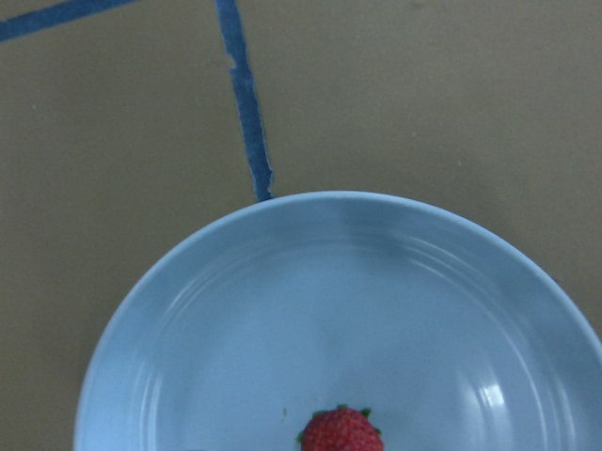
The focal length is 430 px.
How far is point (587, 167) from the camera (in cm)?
17.1
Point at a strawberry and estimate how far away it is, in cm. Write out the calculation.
Position in the image: (340, 431)
Edge pixels: (305, 427), (375, 427)
Size in pixels = 375 − 305 = 70 px
Physical size ≈ 2.8 cm
Distance = focal length × physical size ÷ size in pixels = 430 × 2.8 ÷ 70 = 17.2 cm
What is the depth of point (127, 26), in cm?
19.8
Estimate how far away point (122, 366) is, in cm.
17.0
